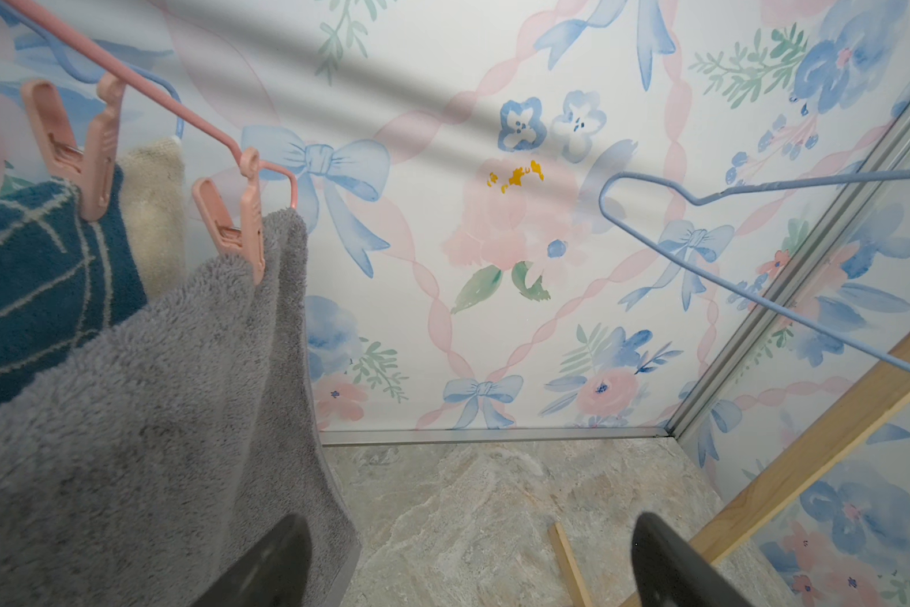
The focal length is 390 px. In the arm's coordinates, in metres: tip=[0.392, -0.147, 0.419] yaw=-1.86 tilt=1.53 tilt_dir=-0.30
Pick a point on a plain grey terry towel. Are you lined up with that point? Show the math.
Plain grey terry towel: at (101, 498)
Going straight down, the gripper lands: below the picture
Offset right in the picture ≈ -0.116 m
Offset up in the picture ≈ 0.030 m
Picture right, in the arm's axes = (cos(yaw), sin(yaw)) = (cos(-1.86), sin(-1.86)) = (-0.285, -0.958)
Picture up, in the arm's axes = (-sin(yaw), cos(yaw)) = (0.958, -0.285)
Move = offset right · picture right + offset up · picture up = -0.116 · (-0.285, -0.958) + 0.030 · (0.958, -0.285) = (0.062, 0.103) m
Target = tip + move = (0.392, -0.147) + (0.062, 0.103) = (0.454, -0.044) m
Length of the move = √(0.062² + 0.103²) = 0.120 m
Lined up (within 0.02 m)? 0.120 ≥ 0.02, so no
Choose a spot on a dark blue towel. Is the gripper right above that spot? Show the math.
Dark blue towel: at (32, 274)
Going straight down, the gripper lands: below the picture
Offset right in the picture ≈ -0.184 m
Offset up in the picture ≈ 0.090 m
Picture right, in the arm's axes = (cos(yaw), sin(yaw)) = (cos(-1.86), sin(-1.86)) = (-0.285, -0.958)
Picture up, in the arm's axes = (-sin(yaw), cos(yaw)) = (0.958, -0.285)
Move = offset right · picture right + offset up · picture up = -0.184 · (-0.285, -0.958) + 0.090 · (0.958, -0.285) = (0.139, 0.151) m
Target = tip + move = (0.392, -0.147) + (0.139, 0.151) = (0.531, 0.004) m
Length of the move = √(0.139² + 0.151²) = 0.205 m
Lined up (within 0.02 m)? 0.205 ≥ 0.02, so no
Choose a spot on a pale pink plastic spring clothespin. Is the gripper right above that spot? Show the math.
Pale pink plastic spring clothespin: at (86, 166)
Going straight down, the gripper lands: below the picture
Offset right in the picture ≈ -0.185 m
Offset up in the picture ≈ 0.124 m
Picture right, in the arm's axes = (cos(yaw), sin(yaw)) = (cos(-1.86), sin(-1.86)) = (-0.285, -0.958)
Picture up, in the arm's axes = (-sin(yaw), cos(yaw)) = (0.958, -0.285)
Move = offset right · picture right + offset up · picture up = -0.185 · (-0.285, -0.958) + 0.124 · (0.958, -0.285) = (0.172, 0.142) m
Target = tip + move = (0.392, -0.147) + (0.172, 0.142) = (0.564, -0.005) m
Length of the move = √(0.172² + 0.142²) = 0.223 m
Lined up (within 0.02 m)? 0.223 ≥ 0.02, so no
